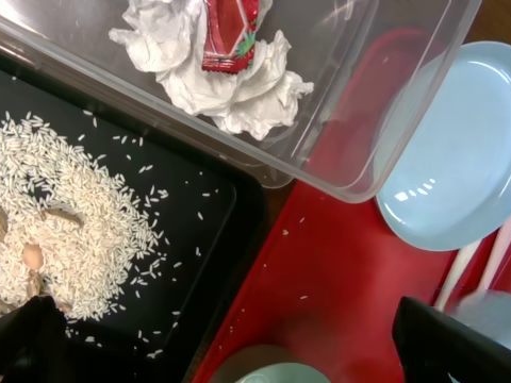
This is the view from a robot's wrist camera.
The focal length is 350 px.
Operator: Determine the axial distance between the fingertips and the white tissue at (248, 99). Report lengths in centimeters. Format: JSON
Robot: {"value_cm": 16.8}
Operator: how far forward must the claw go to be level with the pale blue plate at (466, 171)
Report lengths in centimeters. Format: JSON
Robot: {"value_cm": 23.6}
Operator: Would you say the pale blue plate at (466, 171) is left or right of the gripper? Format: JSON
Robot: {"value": "right"}
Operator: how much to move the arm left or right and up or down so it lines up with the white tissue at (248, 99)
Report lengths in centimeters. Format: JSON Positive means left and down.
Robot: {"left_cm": -1.3, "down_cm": -2.6}
